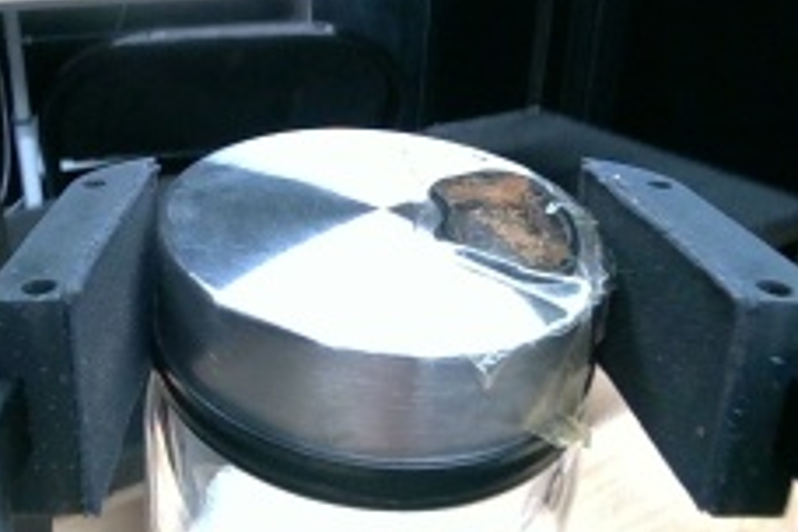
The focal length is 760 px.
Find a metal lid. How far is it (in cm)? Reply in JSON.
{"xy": [386, 264], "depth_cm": 8.2}
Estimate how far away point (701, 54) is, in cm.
139.7
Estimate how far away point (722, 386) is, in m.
0.07
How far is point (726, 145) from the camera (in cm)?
137.8
